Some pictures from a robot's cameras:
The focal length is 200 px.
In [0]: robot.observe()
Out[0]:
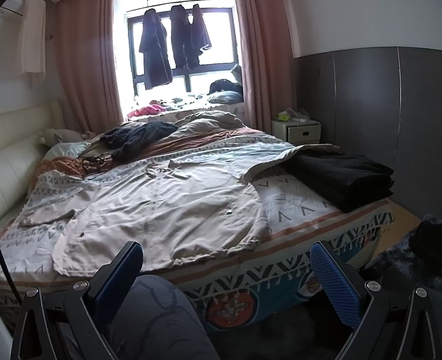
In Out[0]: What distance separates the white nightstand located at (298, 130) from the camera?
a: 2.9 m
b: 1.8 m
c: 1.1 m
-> b
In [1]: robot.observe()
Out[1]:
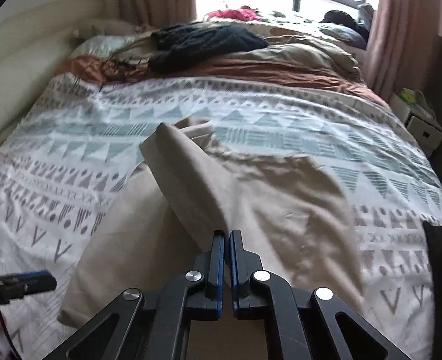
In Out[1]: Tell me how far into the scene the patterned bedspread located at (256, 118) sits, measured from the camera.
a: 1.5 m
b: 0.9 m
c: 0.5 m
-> c
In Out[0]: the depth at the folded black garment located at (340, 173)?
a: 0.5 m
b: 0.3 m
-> a
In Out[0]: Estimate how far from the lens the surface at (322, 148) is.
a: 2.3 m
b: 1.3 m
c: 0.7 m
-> c
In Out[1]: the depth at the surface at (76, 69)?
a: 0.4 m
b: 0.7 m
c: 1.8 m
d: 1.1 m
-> b
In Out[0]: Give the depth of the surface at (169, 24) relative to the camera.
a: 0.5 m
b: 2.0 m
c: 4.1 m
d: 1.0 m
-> b
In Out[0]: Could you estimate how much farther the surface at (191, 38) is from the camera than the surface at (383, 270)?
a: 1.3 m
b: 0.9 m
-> a
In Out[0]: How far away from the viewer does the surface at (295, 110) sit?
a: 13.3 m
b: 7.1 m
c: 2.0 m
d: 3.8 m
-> c
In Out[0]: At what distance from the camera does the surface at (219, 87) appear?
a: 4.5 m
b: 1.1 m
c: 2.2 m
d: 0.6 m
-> c
